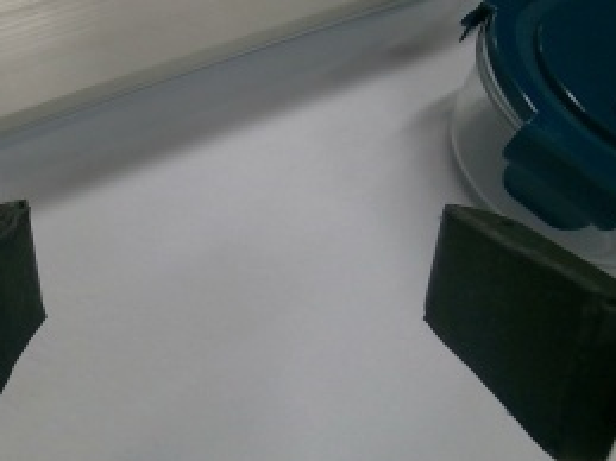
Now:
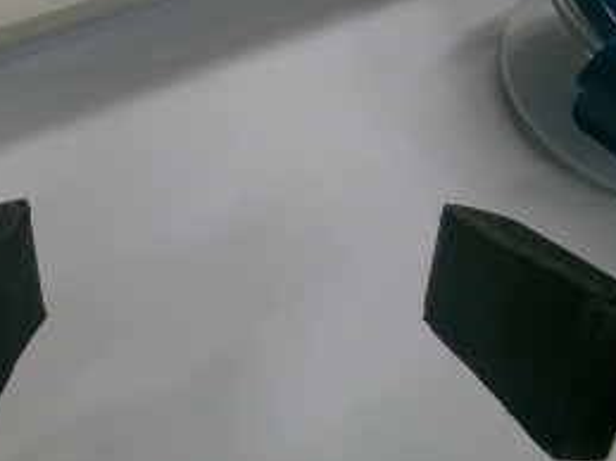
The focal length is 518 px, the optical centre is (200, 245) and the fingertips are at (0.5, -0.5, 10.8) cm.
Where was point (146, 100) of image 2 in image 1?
[121, 182]
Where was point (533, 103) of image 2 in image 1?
[478, 171]
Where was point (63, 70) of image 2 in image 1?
[41, 157]
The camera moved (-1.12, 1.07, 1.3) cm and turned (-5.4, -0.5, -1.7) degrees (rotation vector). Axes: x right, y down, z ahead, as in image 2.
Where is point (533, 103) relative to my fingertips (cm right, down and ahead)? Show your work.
Match in image 1: (478, 171)
Lens distortion: small
With the camera's turn undone = (478, 171) rotated by (5.4, 0.5, 1.7) degrees = (492, 128)
Shift in x = 492 − 533 = -41 px
Pixels from centre = 492 − 200 = 292 px
Depth = (focal length × move right − pixels from centre × move ahead) / shift = (518 × (-1.12) − 292 × 1.3) / (-41) = (-580.16 − 379.6) / (-41) = -959.76 / (-41) = 23.4 cm
Right of the camera ≈ 15.2 cm
Down from the camera ≈ -6.5 cm
Offset = (right, down, depth) − fingertips = (15.2, -6.5, 23.4) − (0.5, -0.5, 10.8) = (14.7, -6.0, 12.6) cm
Between the fingers? no
